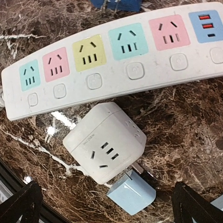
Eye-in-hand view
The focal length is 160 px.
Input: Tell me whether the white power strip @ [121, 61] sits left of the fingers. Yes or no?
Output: no
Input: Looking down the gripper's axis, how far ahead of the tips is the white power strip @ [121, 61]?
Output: About 91 mm, forward only.
